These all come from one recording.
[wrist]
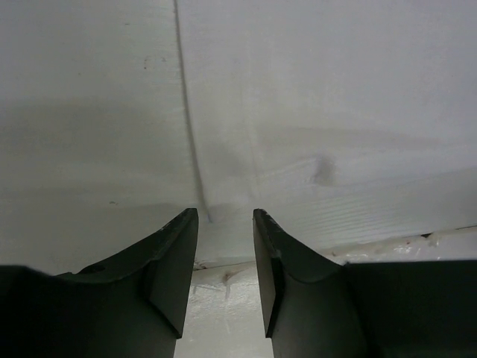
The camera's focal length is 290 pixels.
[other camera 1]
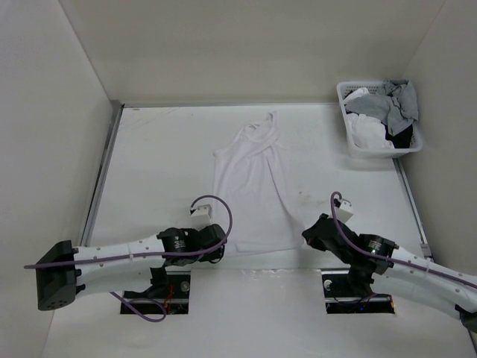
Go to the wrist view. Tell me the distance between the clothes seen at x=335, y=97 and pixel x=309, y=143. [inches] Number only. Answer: 1.2
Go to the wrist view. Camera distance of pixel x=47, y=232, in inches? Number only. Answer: 6.0
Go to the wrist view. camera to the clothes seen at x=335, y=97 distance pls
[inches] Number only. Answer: 6.7
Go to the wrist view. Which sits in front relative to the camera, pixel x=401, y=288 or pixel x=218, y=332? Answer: pixel x=401, y=288
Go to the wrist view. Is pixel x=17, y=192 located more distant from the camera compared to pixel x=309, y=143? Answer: No
